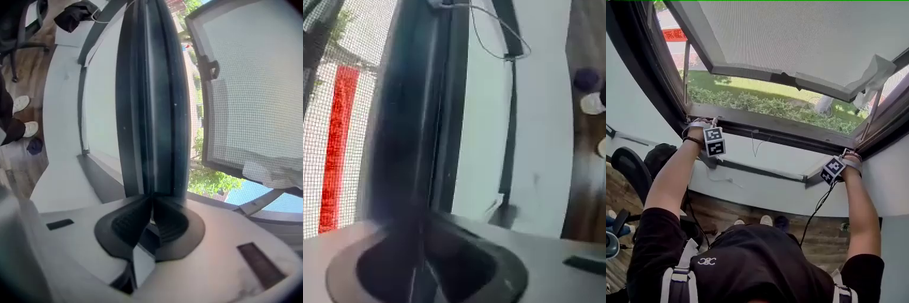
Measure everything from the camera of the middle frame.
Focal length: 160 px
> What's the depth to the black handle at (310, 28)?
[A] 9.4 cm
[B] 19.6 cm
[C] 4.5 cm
B
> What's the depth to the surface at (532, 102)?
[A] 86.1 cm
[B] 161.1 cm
A
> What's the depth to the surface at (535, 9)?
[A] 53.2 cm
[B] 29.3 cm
A
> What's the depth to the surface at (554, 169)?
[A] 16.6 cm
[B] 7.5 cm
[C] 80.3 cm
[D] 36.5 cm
C
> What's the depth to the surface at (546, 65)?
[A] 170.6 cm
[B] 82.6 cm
B
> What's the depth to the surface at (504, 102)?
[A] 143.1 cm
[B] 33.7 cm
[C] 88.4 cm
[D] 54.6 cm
C
